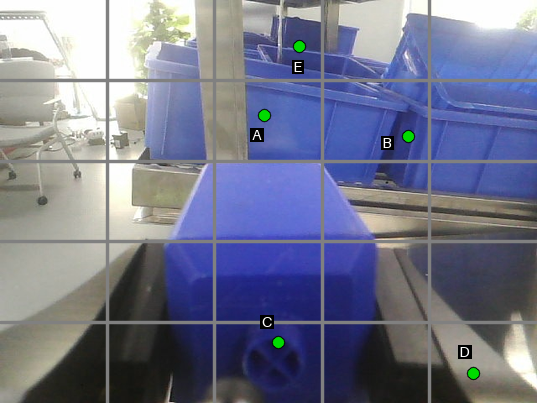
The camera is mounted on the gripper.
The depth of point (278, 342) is 79 mm.
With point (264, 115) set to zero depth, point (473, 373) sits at -686 mm.
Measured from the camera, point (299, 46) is 1802 mm away.
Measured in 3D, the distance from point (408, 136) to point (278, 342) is 756 mm.
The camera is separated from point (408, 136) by 774 mm.
